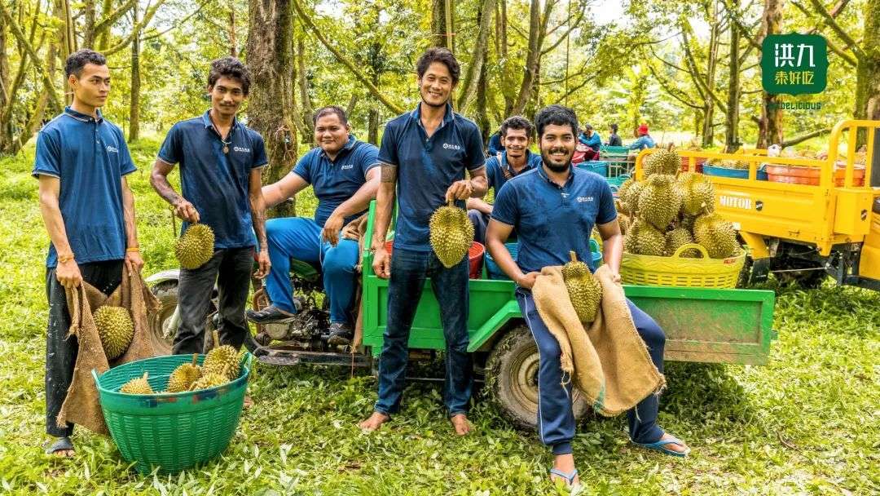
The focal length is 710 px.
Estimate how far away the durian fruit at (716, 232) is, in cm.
464.1
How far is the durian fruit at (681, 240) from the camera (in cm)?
468.4
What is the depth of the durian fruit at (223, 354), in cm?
372.1
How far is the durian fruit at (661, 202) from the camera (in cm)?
472.7
